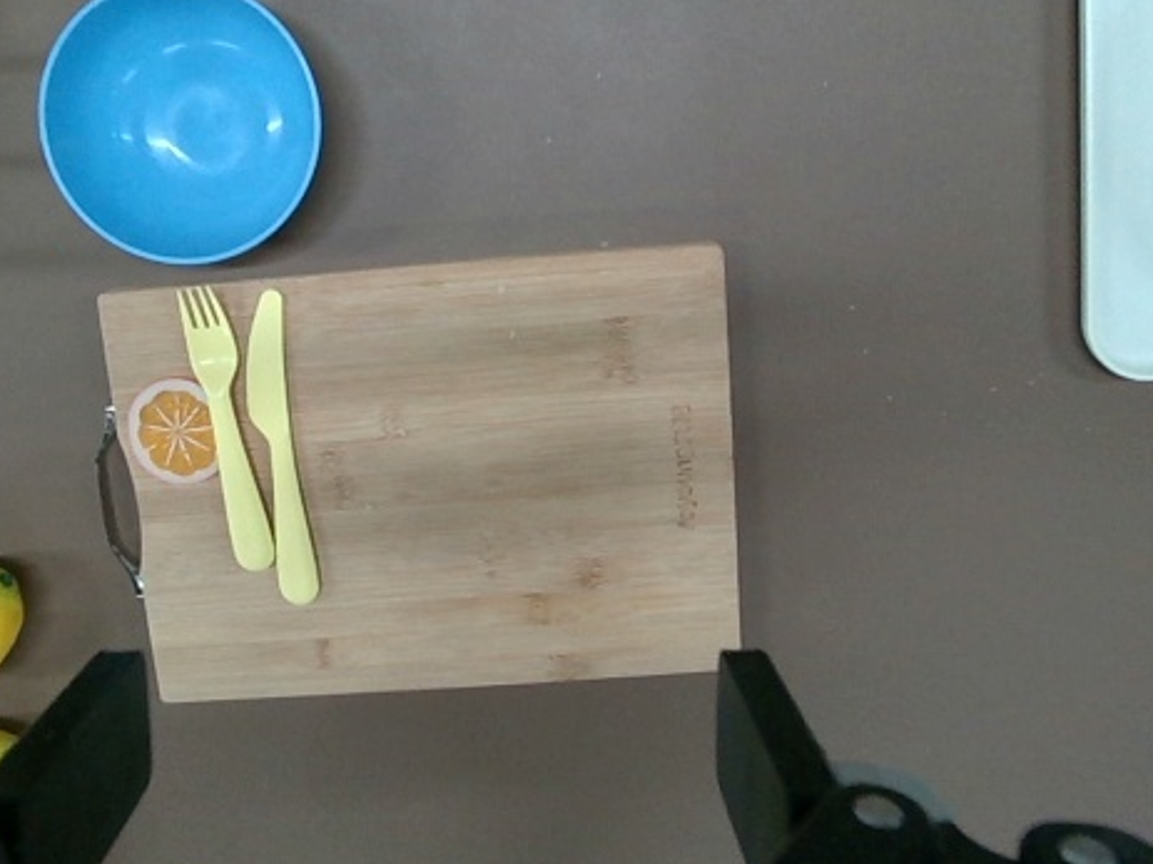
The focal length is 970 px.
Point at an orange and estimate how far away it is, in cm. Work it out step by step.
Position in the image: (170, 419)
Edge pixels: (171, 379), (171, 481)
Apparent size = 481 - 379 = 102 px
Real size ≈ 5.6 cm
Depth = focal length * real size / apparent size = 970 * 5.6 / 102 = 53.3 cm
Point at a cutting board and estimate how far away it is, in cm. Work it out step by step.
Position in the image: (514, 422)
Edge pixels: (134, 496), (731, 456)
Apparent size = sqrt((731 - 134)^2 + (496 - 456)^2) = 598 px
Real size ≈ 32.3 cm
Depth = focal length * real size / apparent size = 970 * 32.3 / 598 = 52.4 cm
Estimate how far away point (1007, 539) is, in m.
0.530
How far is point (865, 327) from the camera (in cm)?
51.3
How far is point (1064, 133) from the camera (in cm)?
49.5
